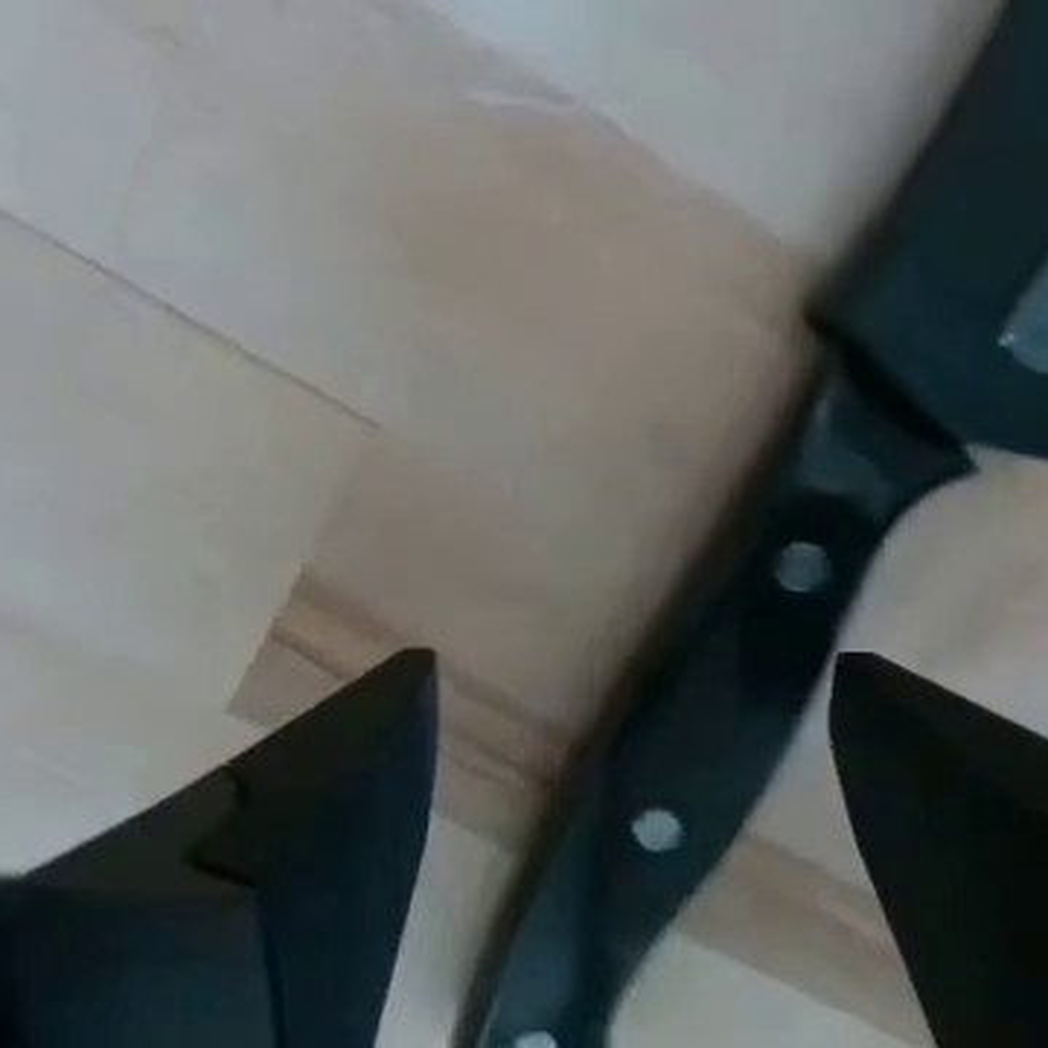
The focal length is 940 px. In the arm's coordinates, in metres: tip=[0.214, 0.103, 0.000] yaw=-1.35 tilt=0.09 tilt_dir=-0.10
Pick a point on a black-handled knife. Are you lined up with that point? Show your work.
Black-handled knife: at (784, 630)
Where the gripper would land: (631, 640)
Offset right in the picture: about 0.017 m
Offset up in the picture: about 0.003 m
Picture right, in the arm's axes = (cos(yaw), sin(yaw)) = (cos(-1.35), sin(-1.35)) = (0.219, -0.976)
Picture up, in the arm's axes = (-sin(yaw), cos(yaw)) = (0.976, 0.219)
Move = offset right * picture right + offset up * picture up = 0.017 * (0.219, -0.976) + 0.003 * (0.976, 0.219) = (0.007, -0.016) m
Goal = tip + move = (0.214, 0.103) + (0.007, -0.016) = (0.221, 0.087) m
Length of the move = sqrt(0.007^2 + (-0.016)^2) = 0.017 m
Lined up (within 0.02 m)? 0.017 < 0.02, so yes
